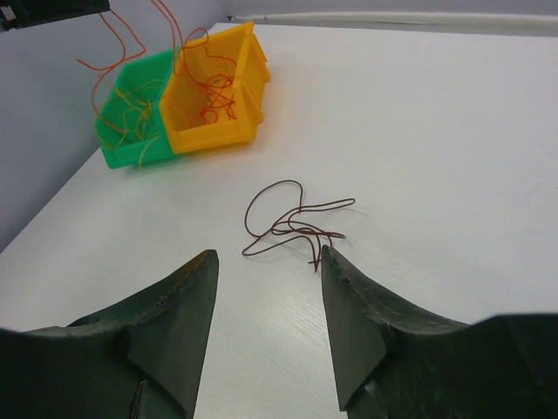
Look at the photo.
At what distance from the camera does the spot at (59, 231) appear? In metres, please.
0.519 metres.

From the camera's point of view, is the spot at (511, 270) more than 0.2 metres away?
Yes.

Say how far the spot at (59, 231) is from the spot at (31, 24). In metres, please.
0.323 metres.

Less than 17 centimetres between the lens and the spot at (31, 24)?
No.

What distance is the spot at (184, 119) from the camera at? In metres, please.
0.486 metres.

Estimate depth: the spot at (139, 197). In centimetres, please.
48.9 centimetres.

